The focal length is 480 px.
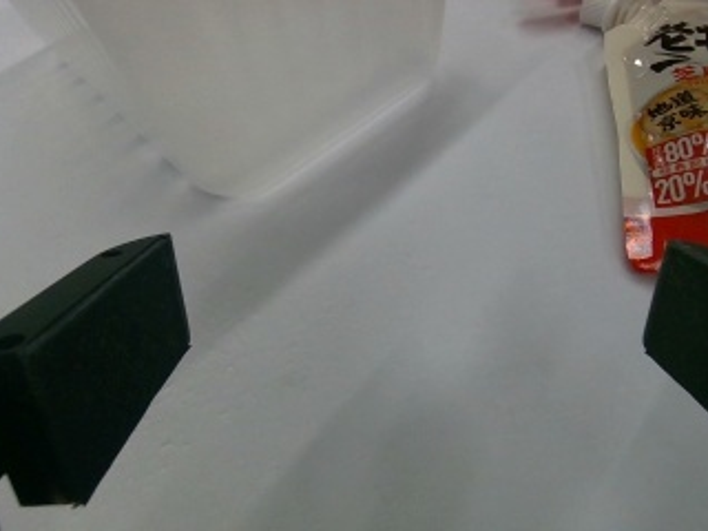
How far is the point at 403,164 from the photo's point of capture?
0.198 meters

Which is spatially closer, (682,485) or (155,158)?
(682,485)

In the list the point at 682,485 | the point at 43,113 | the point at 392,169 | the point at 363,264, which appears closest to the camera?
the point at 682,485

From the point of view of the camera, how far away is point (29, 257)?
196mm

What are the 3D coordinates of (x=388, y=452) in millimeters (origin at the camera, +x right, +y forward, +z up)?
(10, 133, -52)

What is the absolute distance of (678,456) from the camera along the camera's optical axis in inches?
4.75

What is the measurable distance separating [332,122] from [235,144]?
0.044 meters

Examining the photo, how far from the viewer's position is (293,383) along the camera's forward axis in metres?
0.149

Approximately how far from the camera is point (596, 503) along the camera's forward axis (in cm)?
11.8

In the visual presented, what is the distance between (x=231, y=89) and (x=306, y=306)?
0.076 m

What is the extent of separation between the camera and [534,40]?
237 mm

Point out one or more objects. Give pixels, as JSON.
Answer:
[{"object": "clear plastic tub", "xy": [248, 91]}]

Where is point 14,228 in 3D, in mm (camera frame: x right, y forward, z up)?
(-141, 207, 15)

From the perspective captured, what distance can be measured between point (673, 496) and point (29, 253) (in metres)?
0.233

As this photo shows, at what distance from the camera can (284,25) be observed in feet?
0.509

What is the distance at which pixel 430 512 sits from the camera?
4.84 inches

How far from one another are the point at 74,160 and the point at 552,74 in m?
0.226
